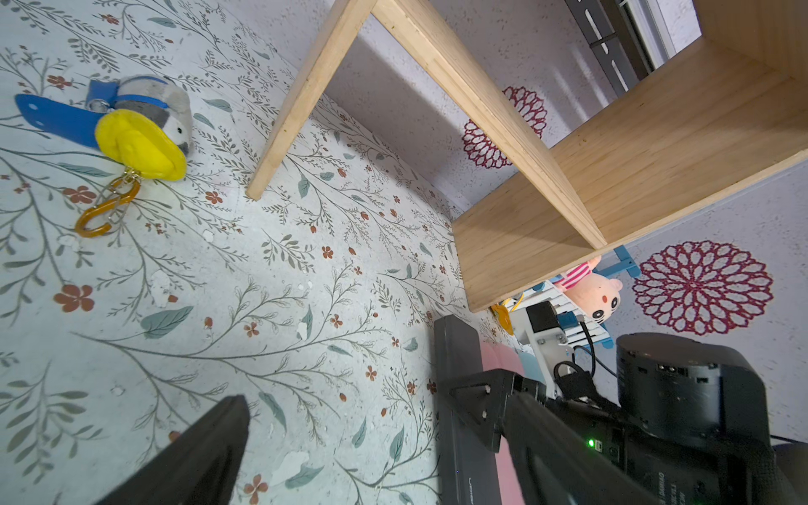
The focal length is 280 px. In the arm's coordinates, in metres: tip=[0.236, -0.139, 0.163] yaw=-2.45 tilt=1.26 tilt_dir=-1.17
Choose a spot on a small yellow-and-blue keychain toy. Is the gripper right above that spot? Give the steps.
Small yellow-and-blue keychain toy: at (133, 120)
Going straight down, the gripper lands at: (228, 453)
Gap right in the picture ≈ -0.143 m
Gap up in the picture ≈ 0.188 m
Picture right, in the arm's axes = (cos(yaw), sin(yaw)) = (cos(-2.45), sin(-2.45)) = (-0.770, -0.638)
Picture up, in the arm's axes = (-sin(yaw), cos(yaw)) = (0.638, -0.770)
Move = gap right * picture right + gap up * picture up = -0.143 * (-0.770, -0.638) + 0.188 * (0.638, -0.770) = (0.230, -0.054) m
New position = tip + move = (0.236, -0.139) + (0.230, -0.054) = (0.466, -0.193) m
Distance to move = sqrt(0.230^2 + (-0.054)^2) = 0.236 m
Lined up (within 0.02 m)? 0.236 >= 0.02, so no
